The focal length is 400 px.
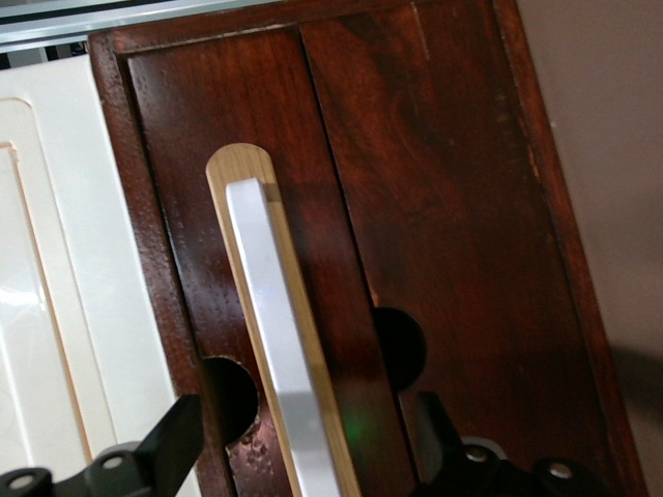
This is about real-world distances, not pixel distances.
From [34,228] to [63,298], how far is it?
3.2cm

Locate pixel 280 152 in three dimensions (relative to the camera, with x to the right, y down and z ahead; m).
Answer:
(-0.024, -0.046, 0.181)

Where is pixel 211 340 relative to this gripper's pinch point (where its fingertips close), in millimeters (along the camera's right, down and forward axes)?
(-42, -14, 15)

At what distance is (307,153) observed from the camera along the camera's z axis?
0.182 meters

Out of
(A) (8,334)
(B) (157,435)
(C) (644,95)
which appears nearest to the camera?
(B) (157,435)

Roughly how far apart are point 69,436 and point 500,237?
212mm

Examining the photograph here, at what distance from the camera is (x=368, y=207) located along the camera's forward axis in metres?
0.184

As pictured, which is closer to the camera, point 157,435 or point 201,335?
point 157,435

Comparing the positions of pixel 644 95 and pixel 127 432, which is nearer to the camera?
pixel 644 95

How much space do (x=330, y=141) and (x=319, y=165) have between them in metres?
0.012

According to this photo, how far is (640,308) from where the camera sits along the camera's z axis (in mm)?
170

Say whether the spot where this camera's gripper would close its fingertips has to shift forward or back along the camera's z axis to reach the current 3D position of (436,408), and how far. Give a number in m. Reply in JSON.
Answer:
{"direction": "back", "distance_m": 0.031}

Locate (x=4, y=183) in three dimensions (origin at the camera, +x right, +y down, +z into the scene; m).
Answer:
(-0.140, -0.030, 0.169)

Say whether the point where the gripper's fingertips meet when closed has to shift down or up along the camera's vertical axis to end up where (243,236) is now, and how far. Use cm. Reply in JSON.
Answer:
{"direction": "up", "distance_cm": 5.9}

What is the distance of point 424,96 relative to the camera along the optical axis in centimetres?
18.8

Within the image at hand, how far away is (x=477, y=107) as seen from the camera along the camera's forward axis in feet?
0.624

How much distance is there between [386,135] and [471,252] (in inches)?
2.67

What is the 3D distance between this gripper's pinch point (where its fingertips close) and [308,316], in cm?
2.7

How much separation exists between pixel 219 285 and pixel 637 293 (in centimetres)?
18.0

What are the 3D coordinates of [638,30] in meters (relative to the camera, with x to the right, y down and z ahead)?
(0.108, -0.080, 0.143)

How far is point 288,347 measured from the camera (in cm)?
14.9

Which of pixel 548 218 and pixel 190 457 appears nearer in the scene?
pixel 190 457

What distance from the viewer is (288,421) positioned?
0.149 metres

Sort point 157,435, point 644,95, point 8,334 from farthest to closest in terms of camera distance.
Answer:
1. point 8,334
2. point 644,95
3. point 157,435

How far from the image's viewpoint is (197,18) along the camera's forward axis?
0.178m

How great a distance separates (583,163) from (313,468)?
0.569 feet

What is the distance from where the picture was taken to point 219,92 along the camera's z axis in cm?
17.9
